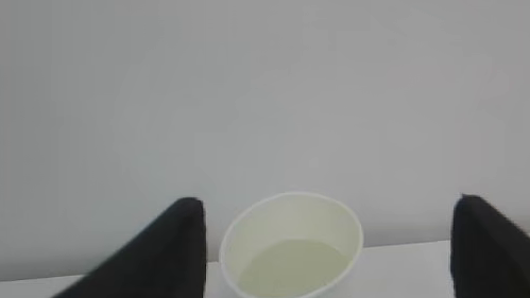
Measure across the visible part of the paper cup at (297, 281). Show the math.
Real size: about 6.4 cm
Edges: (225, 281), (347, 281)
Apparent size = 347 - 225 = 122 px
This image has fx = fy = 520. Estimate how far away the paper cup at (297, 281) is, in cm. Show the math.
Distance from the camera = focal length * real size / apparent size = 520 * 6.4 / 122 = 27.3 cm
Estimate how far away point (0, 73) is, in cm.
37.8
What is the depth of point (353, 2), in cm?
36.9
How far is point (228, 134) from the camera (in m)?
0.42
